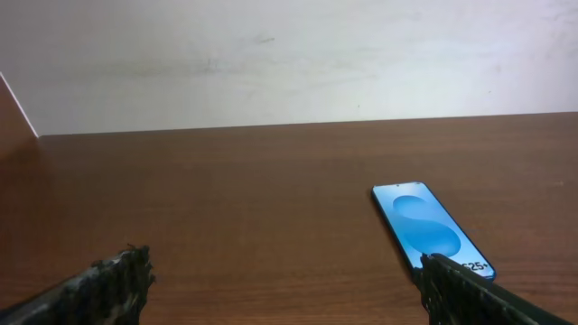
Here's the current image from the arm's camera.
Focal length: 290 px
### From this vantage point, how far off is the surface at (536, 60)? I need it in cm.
approx. 55.8 centimetres

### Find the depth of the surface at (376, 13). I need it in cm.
approx. 52.1 centimetres

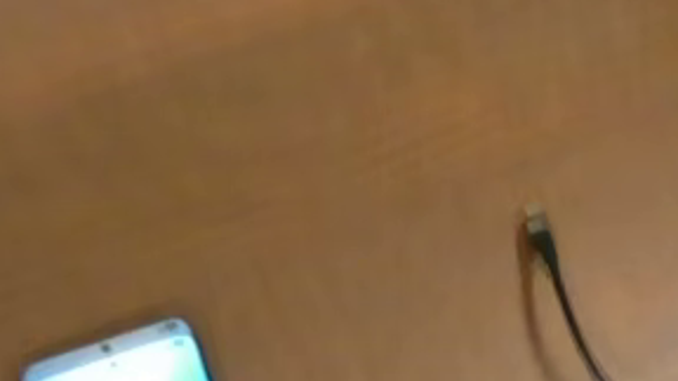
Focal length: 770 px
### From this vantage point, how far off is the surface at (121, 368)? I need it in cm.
approx. 32.7 centimetres

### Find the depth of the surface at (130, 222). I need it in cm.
approx. 35.4 centimetres

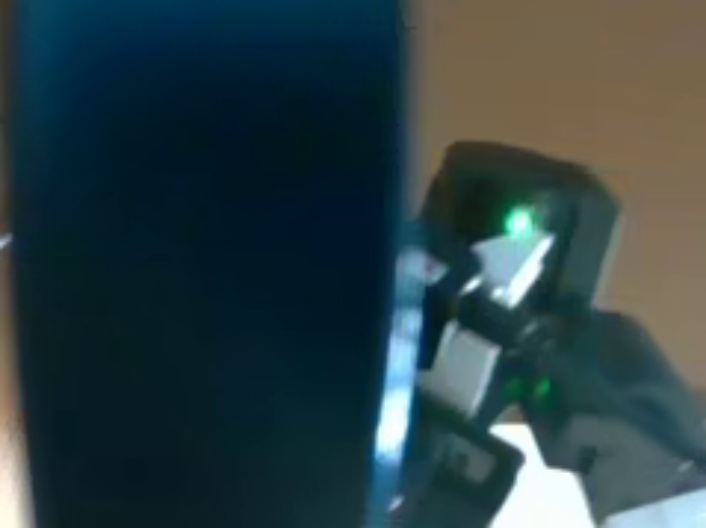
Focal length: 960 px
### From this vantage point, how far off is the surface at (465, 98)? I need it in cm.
approx. 88.3 centimetres

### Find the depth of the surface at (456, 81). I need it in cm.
approx. 87.6 centimetres

